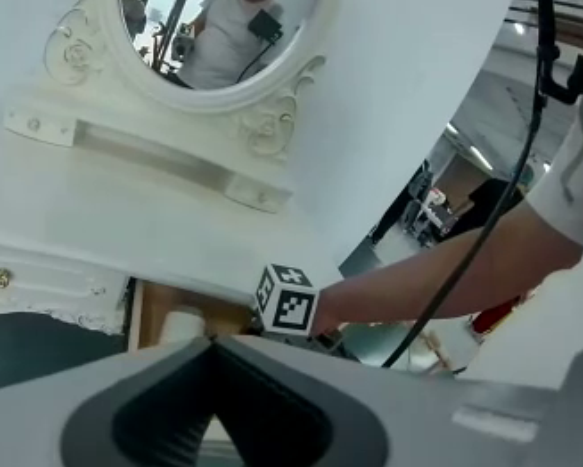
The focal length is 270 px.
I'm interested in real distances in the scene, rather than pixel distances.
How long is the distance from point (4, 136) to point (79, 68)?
0.240 meters

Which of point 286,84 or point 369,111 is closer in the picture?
point 286,84

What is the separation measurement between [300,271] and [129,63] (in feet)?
1.931

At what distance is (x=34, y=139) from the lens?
1.252 feet

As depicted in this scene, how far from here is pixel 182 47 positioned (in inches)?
20.86

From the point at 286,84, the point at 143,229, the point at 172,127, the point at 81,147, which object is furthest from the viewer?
the point at 286,84

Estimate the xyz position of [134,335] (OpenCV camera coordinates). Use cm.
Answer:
(-22.0, 15.9, 33.8)

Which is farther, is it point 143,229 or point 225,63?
point 225,63

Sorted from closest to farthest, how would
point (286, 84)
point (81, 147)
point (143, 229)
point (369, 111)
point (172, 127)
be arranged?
point (143, 229) → point (81, 147) → point (172, 127) → point (286, 84) → point (369, 111)

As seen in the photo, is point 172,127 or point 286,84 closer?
point 172,127

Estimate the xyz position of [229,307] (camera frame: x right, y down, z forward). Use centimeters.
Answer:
(-13.3, 16.8, 58.6)

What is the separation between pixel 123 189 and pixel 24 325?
84.2 cm

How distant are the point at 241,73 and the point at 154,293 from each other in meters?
0.572

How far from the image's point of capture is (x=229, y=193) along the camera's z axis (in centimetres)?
67.4

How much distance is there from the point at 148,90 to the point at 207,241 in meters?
0.402

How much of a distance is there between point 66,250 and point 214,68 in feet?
1.831

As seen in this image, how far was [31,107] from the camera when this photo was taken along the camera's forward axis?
343 millimetres

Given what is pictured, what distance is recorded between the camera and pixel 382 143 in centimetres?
93.2

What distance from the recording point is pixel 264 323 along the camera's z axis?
0.351 metres

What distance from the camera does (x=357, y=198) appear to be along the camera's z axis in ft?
3.457

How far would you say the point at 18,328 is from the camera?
65.2 centimetres

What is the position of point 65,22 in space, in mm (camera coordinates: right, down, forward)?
(-459, -477, 344)

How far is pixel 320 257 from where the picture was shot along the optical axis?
2.387 feet
